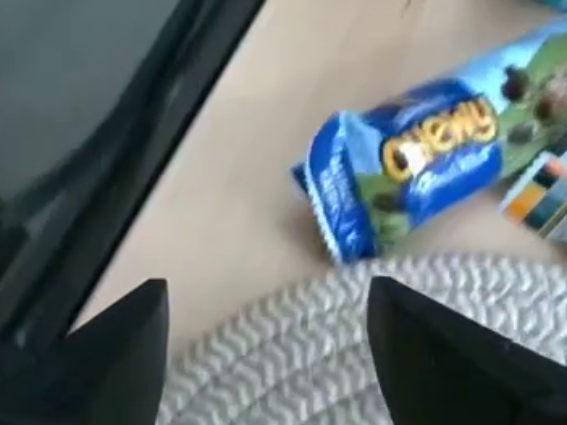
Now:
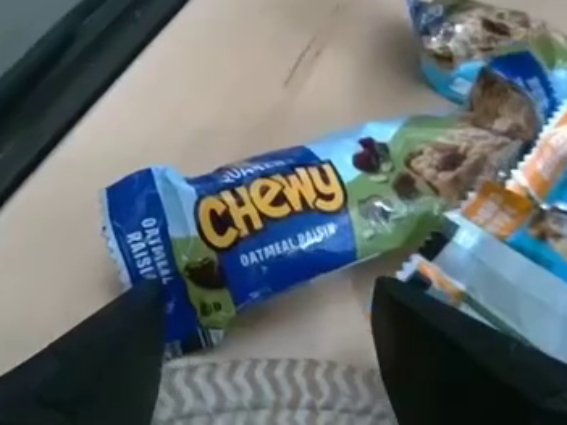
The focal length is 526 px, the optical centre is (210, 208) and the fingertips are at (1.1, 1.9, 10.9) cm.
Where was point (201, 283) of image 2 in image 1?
[384, 209]
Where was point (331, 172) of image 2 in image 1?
[486, 104]
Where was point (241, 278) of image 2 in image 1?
[415, 203]
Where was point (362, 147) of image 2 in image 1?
[508, 76]
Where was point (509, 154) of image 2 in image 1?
out of view
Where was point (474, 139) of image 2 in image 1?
out of view
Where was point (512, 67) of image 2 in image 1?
out of view
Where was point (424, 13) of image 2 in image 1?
out of view
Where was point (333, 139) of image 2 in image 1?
[481, 69]
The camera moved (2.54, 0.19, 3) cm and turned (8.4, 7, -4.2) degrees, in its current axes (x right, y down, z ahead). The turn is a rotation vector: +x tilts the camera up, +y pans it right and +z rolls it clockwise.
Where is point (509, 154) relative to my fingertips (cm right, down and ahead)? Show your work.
Match in image 1: out of view, so can't triangulate
Estimated depth ~ 12.9 cm
Right of the camera = (x - centre x) * depth / focal length = (509 - 210) * 12.9 / 526 = 7.3 cm
Down from the camera = (y - centre y) * depth / focal length = (154 - 208) * 12.9 / 526 = -1.3 cm
Offset = (right, down, depth) - fingertips = (7.3, -1.3, 12.9) - (1.1, 1.9, 10.9) = (6.2, -3.2, 2.0) cm
Would the fingertips close on that exact spot? no
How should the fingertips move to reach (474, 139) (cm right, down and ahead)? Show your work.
Match in image 1: out of view, so can't triangulate
Estimated depth ~ 13.1 cm
Right of the camera = (x - centre x) * depth / focal length = (474 - 210) * 13.1 / 526 = 6.6 cm
Down from the camera = (y - centre y) * depth / focal length = (139 - 208) * 13.1 / 526 = -1.7 cm
Offset = (right, down, depth) - fingertips = (6.6, -1.7, 13.1) - (1.1, 1.9, 10.9) = (5.5, -3.6, 2.2) cm
Would the fingertips close on that exact spot? no
